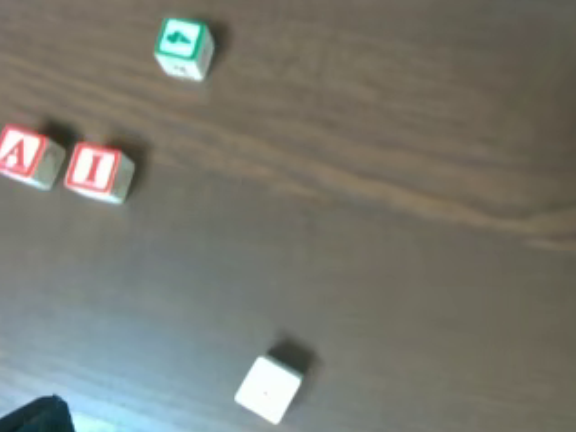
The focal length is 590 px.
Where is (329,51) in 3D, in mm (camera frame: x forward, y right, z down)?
(435, 32, -121)

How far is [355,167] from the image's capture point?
0.417m

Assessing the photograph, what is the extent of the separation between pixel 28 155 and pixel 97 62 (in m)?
0.089

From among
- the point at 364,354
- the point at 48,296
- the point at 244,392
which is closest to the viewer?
the point at 244,392

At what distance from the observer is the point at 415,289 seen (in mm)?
397

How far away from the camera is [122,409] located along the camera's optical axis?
0.398 m

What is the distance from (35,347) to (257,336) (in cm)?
14.8

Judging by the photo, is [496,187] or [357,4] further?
[357,4]

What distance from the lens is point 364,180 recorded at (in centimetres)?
41.4

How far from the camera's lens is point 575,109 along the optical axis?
0.413m

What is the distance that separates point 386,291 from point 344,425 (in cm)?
9.3

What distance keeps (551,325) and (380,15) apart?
0.256 meters

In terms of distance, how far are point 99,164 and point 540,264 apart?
0.305 meters

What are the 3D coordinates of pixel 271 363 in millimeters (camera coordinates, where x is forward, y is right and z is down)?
(367, -9, 92)

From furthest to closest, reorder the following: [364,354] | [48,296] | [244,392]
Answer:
[48,296] > [364,354] > [244,392]

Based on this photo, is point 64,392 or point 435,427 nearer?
point 435,427

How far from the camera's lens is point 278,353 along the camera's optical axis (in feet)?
1.302

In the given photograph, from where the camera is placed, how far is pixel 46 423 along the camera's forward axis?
93 millimetres

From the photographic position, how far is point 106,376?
40.3 centimetres

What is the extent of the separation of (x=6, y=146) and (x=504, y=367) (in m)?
0.361

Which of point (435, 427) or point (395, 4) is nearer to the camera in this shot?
point (435, 427)

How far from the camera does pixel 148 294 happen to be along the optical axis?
1.351ft

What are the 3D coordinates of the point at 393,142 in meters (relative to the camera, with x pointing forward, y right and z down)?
(0.418, 0.076, -0.053)
